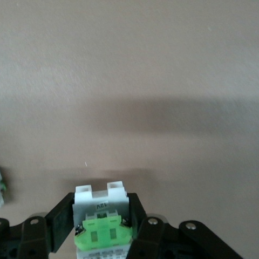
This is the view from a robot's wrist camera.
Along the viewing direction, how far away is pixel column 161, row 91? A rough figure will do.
Maybe 0.18 m.
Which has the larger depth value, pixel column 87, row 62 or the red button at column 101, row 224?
That would be pixel column 87, row 62.
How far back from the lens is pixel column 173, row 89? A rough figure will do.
Close to 0.18 m.
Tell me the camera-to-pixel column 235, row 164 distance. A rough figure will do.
Roughly 0.19 m.
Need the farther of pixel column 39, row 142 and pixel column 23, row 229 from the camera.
The more distant is pixel column 39, row 142.
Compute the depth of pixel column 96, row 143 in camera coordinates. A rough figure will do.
I'd estimate 0.18 m.
